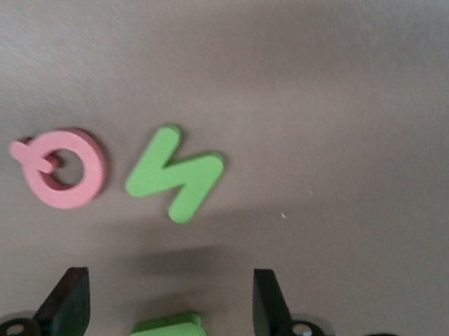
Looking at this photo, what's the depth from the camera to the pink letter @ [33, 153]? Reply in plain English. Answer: Seen from the camera, the pink letter @ [33, 153] lies at a depth of 17.0 cm.
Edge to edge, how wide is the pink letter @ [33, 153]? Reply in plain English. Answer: The pink letter @ [33, 153] has a width of 3.4 cm.
